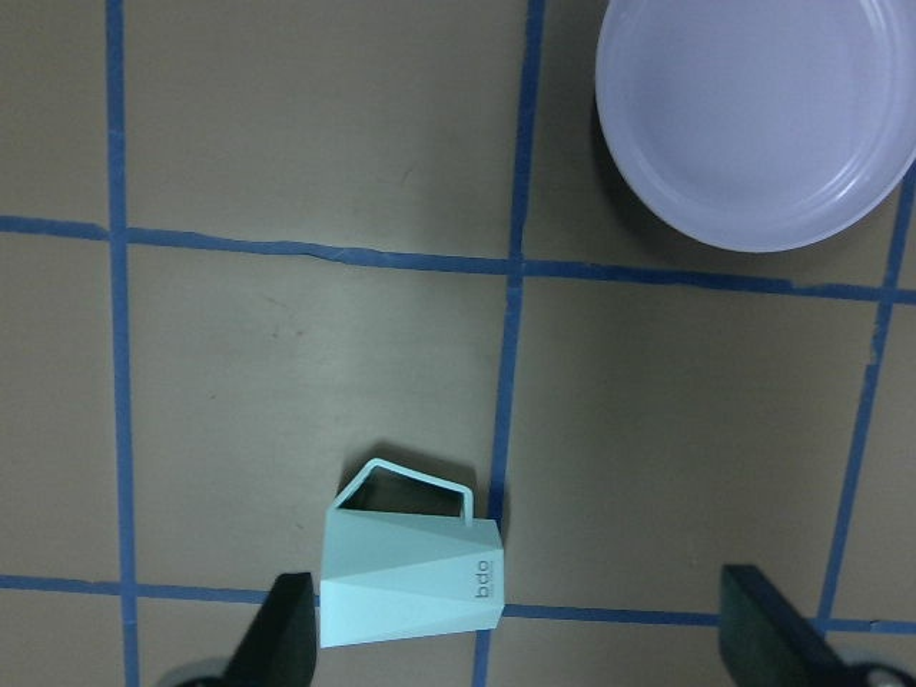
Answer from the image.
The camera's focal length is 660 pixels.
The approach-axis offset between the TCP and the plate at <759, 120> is 0.258 m.
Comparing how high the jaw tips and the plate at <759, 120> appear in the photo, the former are lower.
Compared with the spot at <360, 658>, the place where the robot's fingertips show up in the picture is higher.
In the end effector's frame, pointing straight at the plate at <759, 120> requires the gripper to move up.
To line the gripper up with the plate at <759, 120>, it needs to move 0.164 m right.
